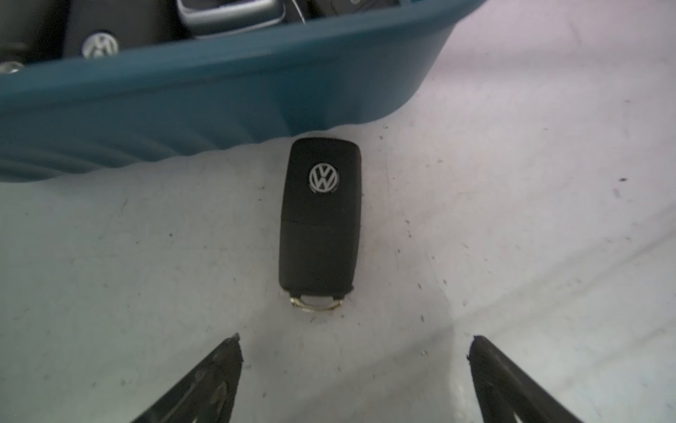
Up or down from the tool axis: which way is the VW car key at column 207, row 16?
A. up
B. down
A
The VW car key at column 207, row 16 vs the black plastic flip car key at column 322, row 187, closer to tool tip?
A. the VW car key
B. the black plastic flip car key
B
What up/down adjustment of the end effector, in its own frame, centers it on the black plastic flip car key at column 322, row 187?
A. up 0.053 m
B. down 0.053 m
A
